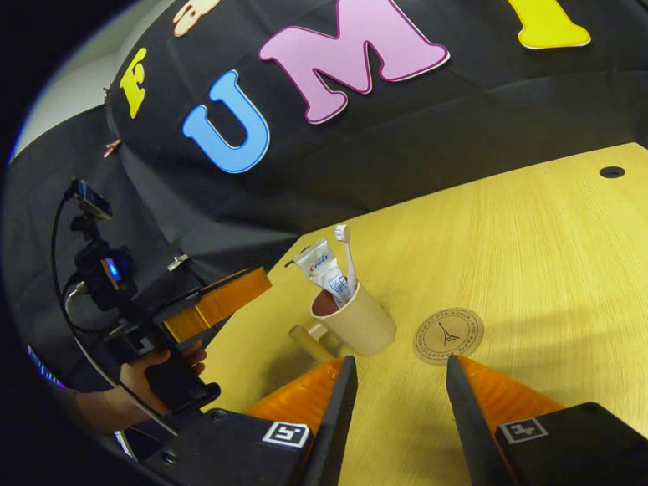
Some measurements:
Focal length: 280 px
> Work out how far the point at <306, 341> is from the camera's viewpoint. Measure in cm. A rough figure will do. Answer in a sentence.
It's roughly 30 cm from the lens.
> Is the distance from the camera to the point at <461, 182> smaller than the distance from the camera to the point at <466, 294>?
No.
> depth of the point at <416, 78>
Measure in cm. A rough figure will do. Tell me briefly.
Roughly 43 cm from the viewpoint.
> What's the z-distance of the point at <278, 202> from the camera in cm? A rough figure will do. Tell me briefly.
Looks like 88 cm.
> In this image, is the point at <599, 374> over 5 cm away from the camera?
Yes.
> How far away from the viewer does the point at <349, 445> sit in cm? A rough figure will do. Tell me briefly.
Roughly 21 cm.
